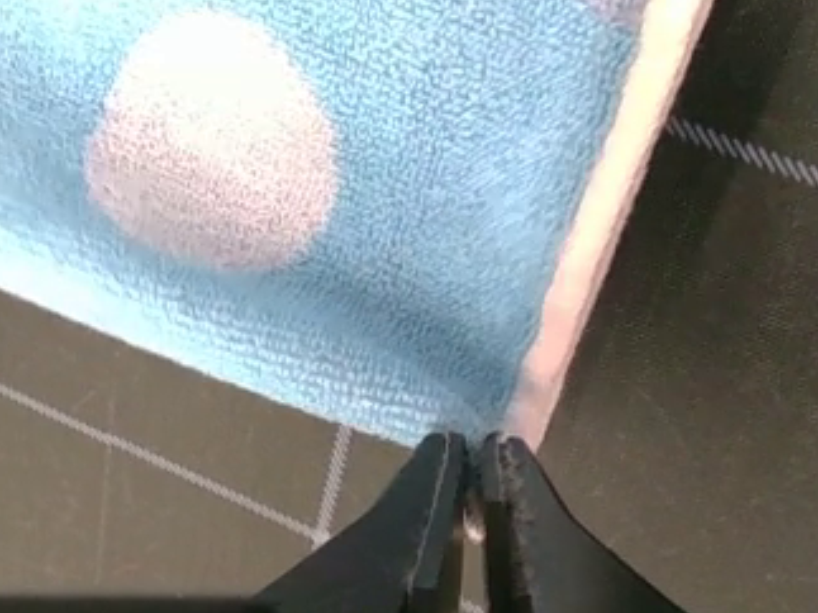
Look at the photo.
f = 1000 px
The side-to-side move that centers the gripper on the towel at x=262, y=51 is 1.3in to the left.
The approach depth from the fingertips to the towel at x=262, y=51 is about 2.1in.
